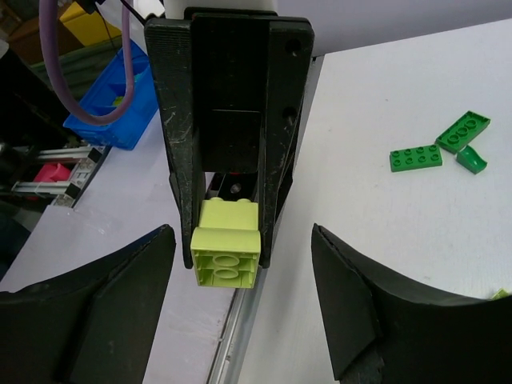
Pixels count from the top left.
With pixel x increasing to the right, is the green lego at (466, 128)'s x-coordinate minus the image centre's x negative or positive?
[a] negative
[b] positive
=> [b] positive
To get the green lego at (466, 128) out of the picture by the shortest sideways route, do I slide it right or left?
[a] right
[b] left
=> [a] right
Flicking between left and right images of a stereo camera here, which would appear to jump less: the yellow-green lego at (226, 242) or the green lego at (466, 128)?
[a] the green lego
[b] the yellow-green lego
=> [a] the green lego
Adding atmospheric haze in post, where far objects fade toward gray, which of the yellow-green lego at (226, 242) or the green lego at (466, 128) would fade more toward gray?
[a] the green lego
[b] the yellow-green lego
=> [a] the green lego
